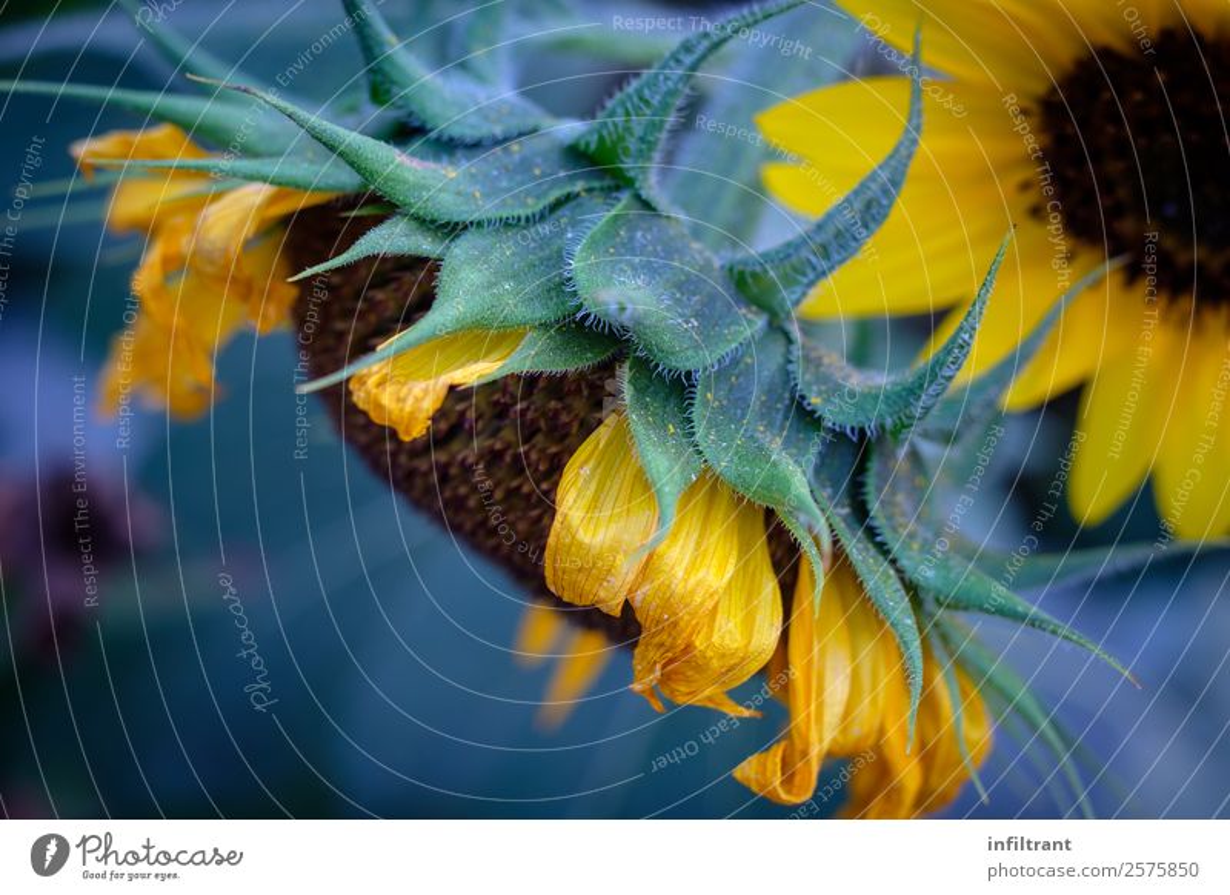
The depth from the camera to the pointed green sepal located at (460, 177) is three hundred eight millimetres.
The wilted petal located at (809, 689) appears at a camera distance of three hundred twenty-two millimetres.
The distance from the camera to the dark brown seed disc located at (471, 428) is three hundred eighteen millimetres.
